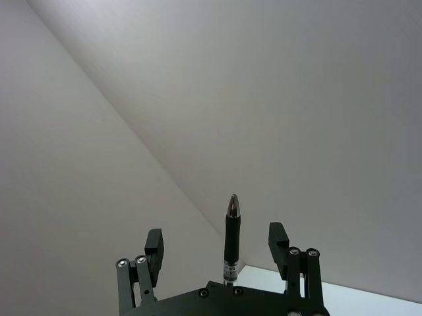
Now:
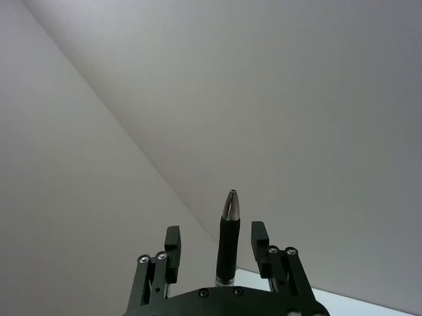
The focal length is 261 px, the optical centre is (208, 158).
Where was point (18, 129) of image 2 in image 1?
[41, 139]
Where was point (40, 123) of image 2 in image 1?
[60, 133]
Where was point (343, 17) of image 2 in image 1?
[330, 56]
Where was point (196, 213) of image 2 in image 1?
[205, 214]
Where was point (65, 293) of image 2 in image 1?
[88, 290]
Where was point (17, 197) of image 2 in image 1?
[42, 201]
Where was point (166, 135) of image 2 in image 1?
[178, 143]
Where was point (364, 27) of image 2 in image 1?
[347, 65]
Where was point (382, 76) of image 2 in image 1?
[363, 101]
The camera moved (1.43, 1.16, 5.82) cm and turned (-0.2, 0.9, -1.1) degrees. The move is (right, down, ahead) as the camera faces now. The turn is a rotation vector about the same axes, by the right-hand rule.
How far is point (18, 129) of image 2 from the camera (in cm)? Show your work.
Match in image 1: (41, 139)
Lens distortion: small
Corrected for the turn = (41, 139) rotated by (0.2, -0.9, 1.1) degrees = (36, 135)
Disparity in x = 36 - 18 = 18 px
Pixels from centre = 36 - 208 = -172 px
Depth = (focal length * move right - pixels from centre * move ahead) / disparity = (261 * 1.43 - (-172) * 5.82) / 18 = (373.23 - (-1001.04)) / 18 = 1374.27 / 18 = 76.3 cm
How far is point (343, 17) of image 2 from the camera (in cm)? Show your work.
Match in image 1: (330, 56)
Lens distortion: small
Corrected for the turn = (330, 56) rotated by (0.2, -0.9, 1.1) degrees = (327, 58)
Disparity in y = 58 - 17 = 41 px
Pixels from centre = 58 - 158 = -100 px
Depth = (focal length * move down - pixels from centre * move ahead) / disparity = (261 * 1.16 - (-100) * 5.82) / 41 = (302.76 - (-582)) / 41 = 884.76 / 41 = 21.6 cm
